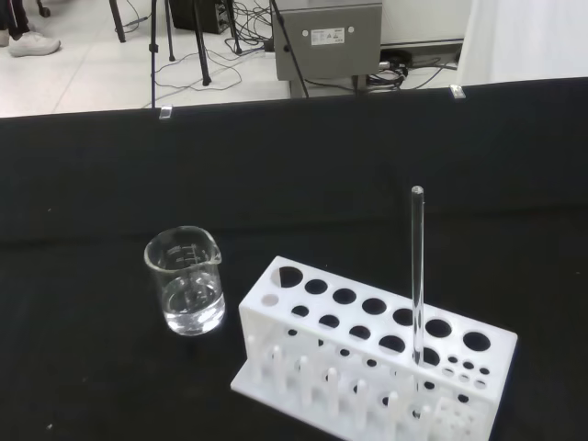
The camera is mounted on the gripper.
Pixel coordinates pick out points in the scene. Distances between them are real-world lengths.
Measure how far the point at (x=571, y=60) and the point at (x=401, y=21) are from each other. 157.7 cm
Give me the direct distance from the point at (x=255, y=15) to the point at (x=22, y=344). 293.8 cm
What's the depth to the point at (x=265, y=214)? 74.3 cm
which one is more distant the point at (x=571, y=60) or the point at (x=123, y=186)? The point at (x=571, y=60)
